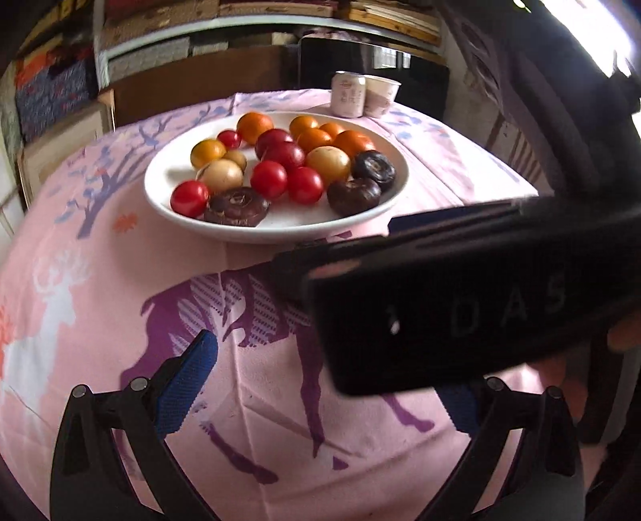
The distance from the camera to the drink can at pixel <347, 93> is 14.5 inches.
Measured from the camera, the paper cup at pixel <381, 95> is 15.0 inches away.
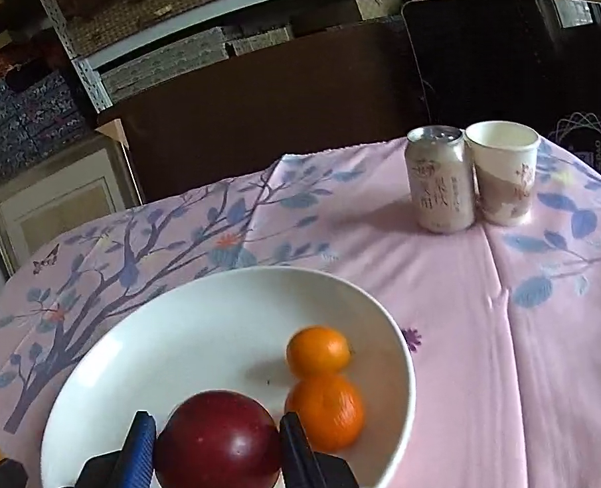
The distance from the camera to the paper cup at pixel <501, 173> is 13.2 inches.
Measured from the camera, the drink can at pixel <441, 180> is 13.8 inches away.
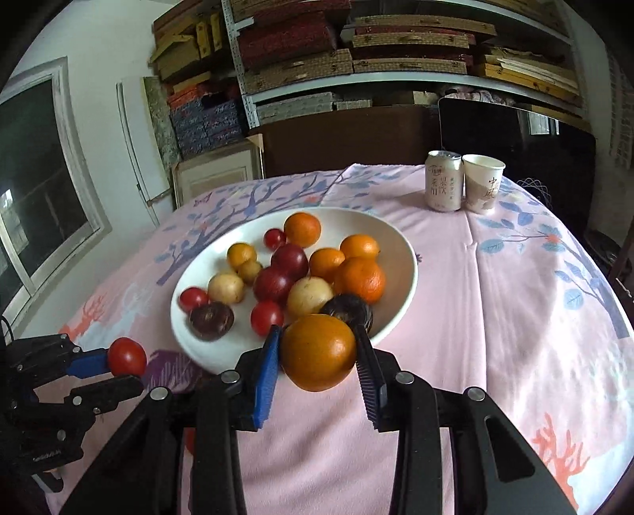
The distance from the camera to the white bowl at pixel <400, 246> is 9.5 inches.
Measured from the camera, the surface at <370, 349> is 3.9 inches away.
